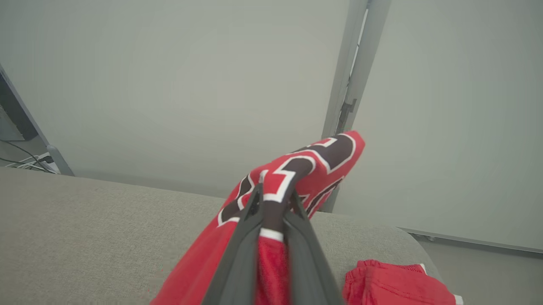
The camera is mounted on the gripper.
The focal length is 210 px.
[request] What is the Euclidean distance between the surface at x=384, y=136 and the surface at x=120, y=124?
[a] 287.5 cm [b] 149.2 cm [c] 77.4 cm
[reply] c
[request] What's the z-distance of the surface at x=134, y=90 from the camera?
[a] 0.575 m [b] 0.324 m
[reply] a
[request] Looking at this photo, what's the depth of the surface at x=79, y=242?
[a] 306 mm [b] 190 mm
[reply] a
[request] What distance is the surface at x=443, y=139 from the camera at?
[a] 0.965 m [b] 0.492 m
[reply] b
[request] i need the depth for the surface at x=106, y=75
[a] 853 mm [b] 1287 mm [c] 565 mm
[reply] c
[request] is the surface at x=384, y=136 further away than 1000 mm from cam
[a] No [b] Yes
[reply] a
